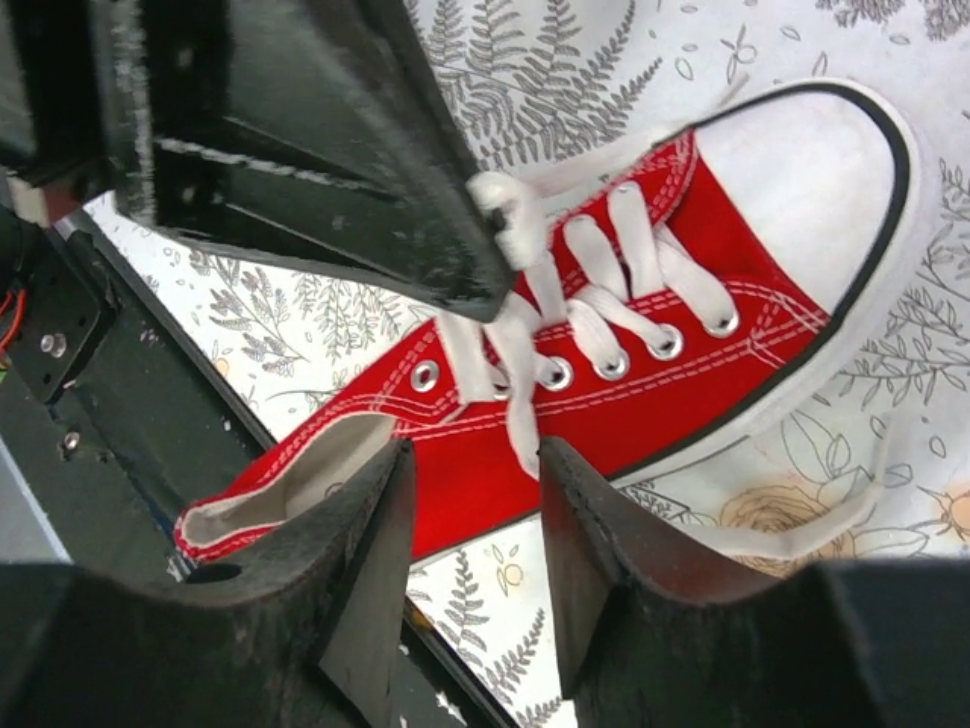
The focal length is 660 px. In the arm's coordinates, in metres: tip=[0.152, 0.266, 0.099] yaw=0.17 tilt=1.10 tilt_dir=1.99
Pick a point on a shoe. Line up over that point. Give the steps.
Shoe: at (711, 284)
Where the gripper would land: (595, 463)
Gap right in the image ≈ 0.047 m
Gap up in the image ≈ 0.046 m
Image right, in the arm's axes = (cos(yaw), sin(yaw)) = (cos(0.17), sin(0.17)) = (0.986, 0.169)
Image up, in the arm's axes = (-sin(yaw), cos(yaw)) = (-0.169, 0.986)
Move = gap right * image right + gap up * image up = 0.047 * (0.986, 0.169) + 0.046 * (-0.169, 0.986) = (0.039, 0.053) m
Target = tip + move = (0.152, 0.266) + (0.039, 0.053) = (0.191, 0.319) m
Length of the move = sqrt(0.039^2 + 0.053^2) = 0.066 m
Lined up before moving (within 0.02 m)? 0.066 >= 0.02, so no
